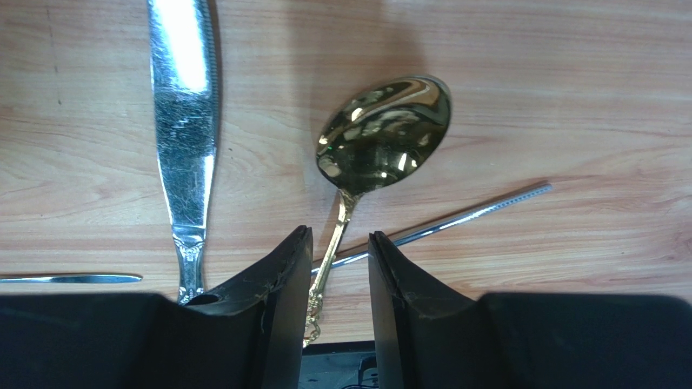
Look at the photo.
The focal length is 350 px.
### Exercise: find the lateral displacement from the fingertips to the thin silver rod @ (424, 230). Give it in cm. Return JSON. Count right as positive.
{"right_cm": 4.3}

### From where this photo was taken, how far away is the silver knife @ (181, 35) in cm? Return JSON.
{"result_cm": 10.0}

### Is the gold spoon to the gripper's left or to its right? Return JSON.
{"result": "right"}

